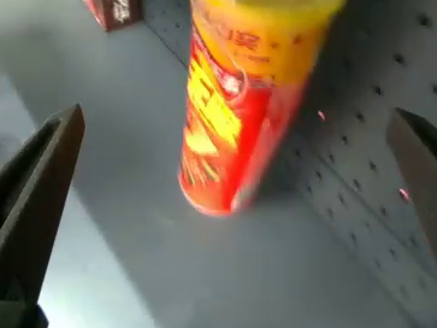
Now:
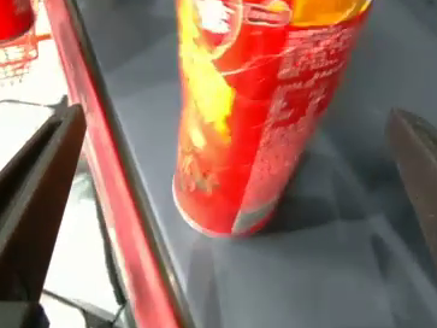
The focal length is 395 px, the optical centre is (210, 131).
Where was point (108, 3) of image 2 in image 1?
out of view
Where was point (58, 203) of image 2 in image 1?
on the gripper
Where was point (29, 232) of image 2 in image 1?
on the gripper
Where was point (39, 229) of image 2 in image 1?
on the gripper
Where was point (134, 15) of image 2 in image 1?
out of view
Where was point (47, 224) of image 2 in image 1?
on the gripper
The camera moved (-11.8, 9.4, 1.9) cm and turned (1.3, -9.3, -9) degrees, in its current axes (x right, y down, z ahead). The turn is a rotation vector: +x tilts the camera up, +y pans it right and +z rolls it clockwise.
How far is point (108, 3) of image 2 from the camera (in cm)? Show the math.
Same point in image 1: out of view, so can't triangulate
Depth ≈ 37.5 cm
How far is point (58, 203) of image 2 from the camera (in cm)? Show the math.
Same point in image 1: it moves with the camera, so can't triangulate
Depth ≈ 10.0 cm
